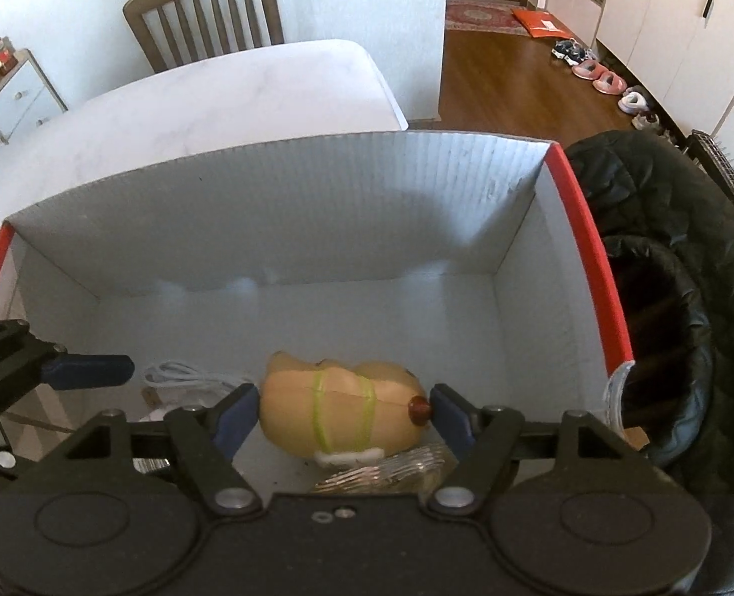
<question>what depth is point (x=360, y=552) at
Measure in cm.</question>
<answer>It's 4.5 cm away.</answer>
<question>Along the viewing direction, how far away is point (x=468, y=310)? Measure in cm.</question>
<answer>Around 21.0 cm.</answer>
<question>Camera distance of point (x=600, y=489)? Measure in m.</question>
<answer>Close to 0.052 m.</answer>
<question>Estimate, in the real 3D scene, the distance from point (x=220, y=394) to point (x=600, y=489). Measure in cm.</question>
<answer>Just about 19.1 cm.</answer>
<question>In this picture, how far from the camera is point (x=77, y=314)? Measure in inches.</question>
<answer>Roughly 7.7 in from the viewpoint.</answer>
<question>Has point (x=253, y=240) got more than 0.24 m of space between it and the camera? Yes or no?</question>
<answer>No</answer>
